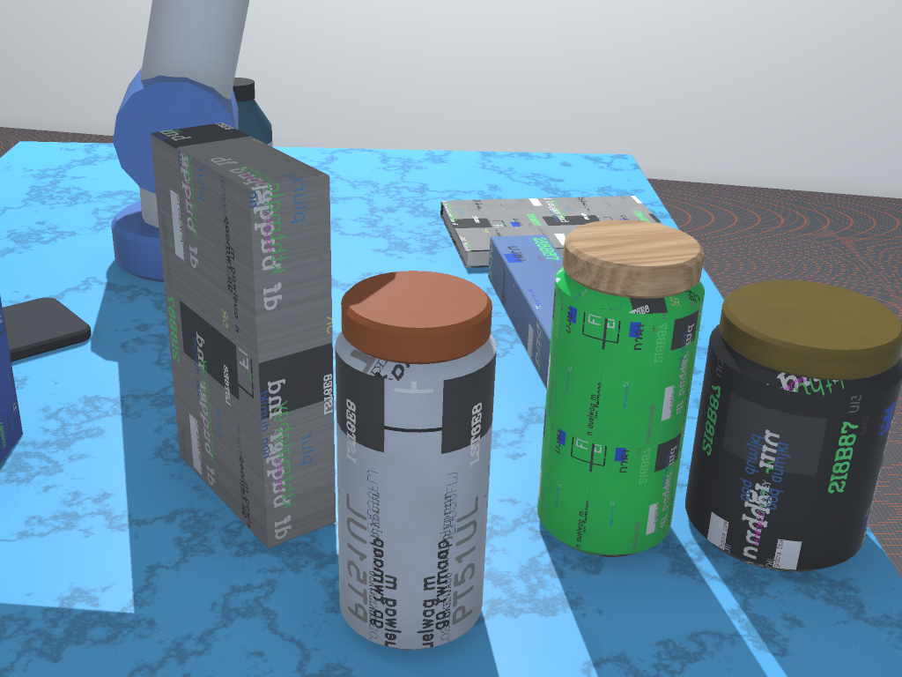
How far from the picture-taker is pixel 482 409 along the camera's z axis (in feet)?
1.385

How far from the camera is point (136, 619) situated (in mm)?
476

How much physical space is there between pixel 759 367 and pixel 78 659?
0.320 metres

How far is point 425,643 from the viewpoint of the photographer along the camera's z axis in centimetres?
45.6

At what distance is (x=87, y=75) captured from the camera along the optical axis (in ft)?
12.607

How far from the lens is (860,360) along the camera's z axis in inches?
18.49

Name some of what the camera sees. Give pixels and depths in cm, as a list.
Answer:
- box (250,323): 47.6 cm

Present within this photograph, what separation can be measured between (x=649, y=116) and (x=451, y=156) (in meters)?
2.588

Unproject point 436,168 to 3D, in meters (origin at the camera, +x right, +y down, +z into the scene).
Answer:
(-0.015, -0.171, 1.091)

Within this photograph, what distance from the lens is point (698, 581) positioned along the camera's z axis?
0.512 metres

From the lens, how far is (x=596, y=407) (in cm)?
48.8

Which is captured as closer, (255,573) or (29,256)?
(255,573)

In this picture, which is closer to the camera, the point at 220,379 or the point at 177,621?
the point at 177,621

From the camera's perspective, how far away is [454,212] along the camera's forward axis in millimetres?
931

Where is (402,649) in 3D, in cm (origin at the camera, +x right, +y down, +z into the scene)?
(-2.0, 13.2, 45.9)

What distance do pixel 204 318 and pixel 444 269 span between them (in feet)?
1.168

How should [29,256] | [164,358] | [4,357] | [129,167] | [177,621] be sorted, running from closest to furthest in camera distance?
1. [177,621]
2. [4,357]
3. [164,358]
4. [129,167]
5. [29,256]

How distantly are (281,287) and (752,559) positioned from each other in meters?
0.256
